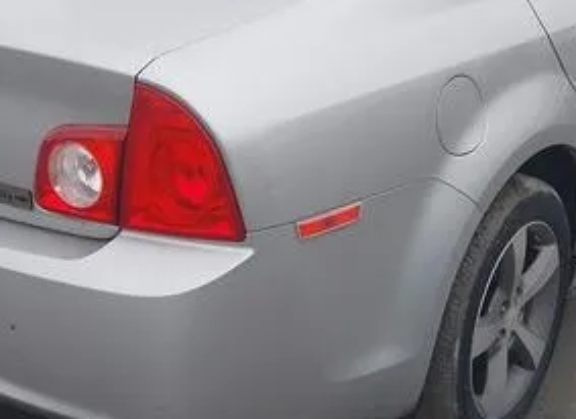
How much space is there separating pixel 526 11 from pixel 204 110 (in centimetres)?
107

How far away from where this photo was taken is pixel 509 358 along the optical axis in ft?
9.64

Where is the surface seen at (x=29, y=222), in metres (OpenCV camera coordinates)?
(-0.51, 0.03, 2.22)

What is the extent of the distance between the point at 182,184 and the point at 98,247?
0.22 meters

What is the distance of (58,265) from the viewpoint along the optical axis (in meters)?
2.13

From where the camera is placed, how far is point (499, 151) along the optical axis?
2553 millimetres

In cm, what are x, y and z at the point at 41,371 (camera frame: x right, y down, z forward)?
(-47, 31, 218)

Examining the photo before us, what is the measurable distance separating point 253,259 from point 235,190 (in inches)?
5.2

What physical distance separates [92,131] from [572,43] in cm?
136

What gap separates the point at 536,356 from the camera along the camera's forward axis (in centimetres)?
299

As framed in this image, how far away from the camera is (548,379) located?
324 cm

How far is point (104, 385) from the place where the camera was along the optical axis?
212 cm

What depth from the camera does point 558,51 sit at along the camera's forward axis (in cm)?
281

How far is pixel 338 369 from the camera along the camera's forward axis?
2.28 m

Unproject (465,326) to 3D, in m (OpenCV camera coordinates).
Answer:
(0.40, 0.27, 2.58)

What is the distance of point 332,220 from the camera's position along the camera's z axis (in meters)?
2.18
